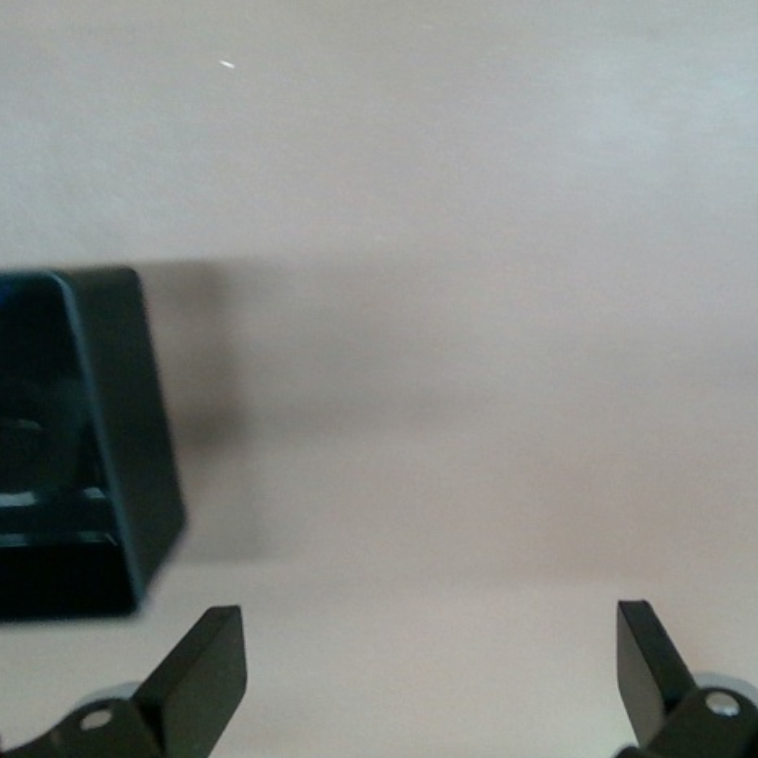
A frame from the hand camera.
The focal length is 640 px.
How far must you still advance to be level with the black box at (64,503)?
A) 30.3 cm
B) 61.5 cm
A)
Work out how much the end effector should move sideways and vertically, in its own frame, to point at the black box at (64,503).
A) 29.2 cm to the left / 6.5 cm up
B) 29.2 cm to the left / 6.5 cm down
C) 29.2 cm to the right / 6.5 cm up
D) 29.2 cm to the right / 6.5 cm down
B)
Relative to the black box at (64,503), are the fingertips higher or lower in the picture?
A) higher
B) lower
B)
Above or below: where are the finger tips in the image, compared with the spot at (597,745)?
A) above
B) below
A)
